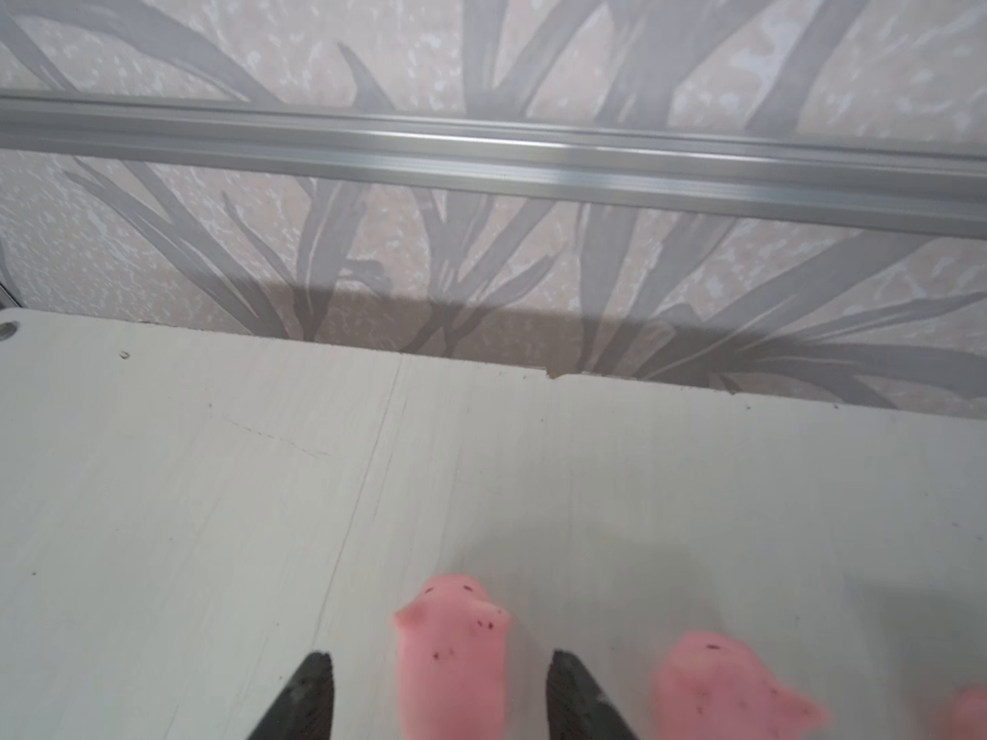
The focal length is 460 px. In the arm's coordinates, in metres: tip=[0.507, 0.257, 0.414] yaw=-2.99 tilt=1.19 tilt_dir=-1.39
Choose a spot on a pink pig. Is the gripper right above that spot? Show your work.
Pink pig: at (453, 624)
Spot straight below the gripper: (446, 705)
Offset right in the image ≈ 0.002 m
Offset up in the image ≈ 0.018 m
Image right, in the arm's axes = (cos(yaw), sin(yaw)) = (cos(-2.99), sin(-2.99)) = (-0.989, -0.151)
Image up, in the arm's axes = (-sin(yaw), cos(yaw)) = (0.151, -0.989)
Move = offset right × image right + offset up × image up = 0.002 × (-0.989, -0.151) + 0.018 × (0.151, -0.989) = (0.001, -0.018) m
New position = tip + move = (0.507, 0.257) + (0.001, -0.018) = (0.508, 0.239) m
Length of the move = √(0.001² + (-0.018)²) = 0.018 m
Lined up (within 0.02 m)? 0.018 < 0.02, so yes
